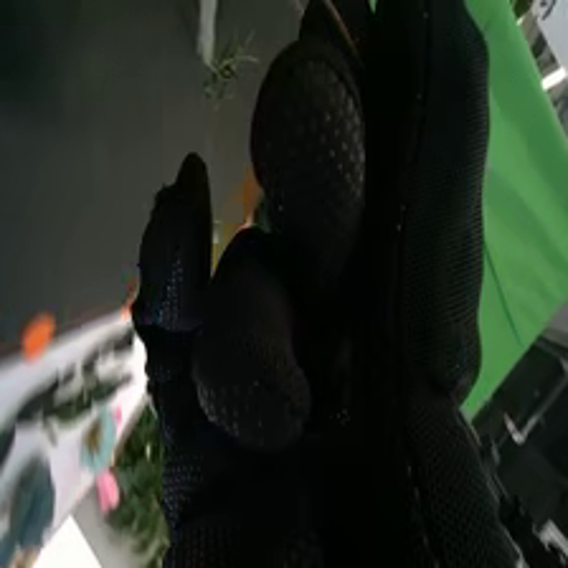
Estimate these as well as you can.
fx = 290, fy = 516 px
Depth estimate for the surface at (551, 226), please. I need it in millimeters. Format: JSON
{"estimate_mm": 1151}
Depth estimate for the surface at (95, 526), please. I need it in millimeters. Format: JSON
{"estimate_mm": 2184}
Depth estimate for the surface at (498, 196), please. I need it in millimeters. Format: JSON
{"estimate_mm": 1121}
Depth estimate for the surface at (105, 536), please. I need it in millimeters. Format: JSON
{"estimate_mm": 2192}
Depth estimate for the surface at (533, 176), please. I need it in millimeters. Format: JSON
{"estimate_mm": 1107}
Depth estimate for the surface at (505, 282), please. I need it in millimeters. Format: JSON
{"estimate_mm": 1191}
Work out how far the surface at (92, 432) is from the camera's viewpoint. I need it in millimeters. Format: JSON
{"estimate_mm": 308}
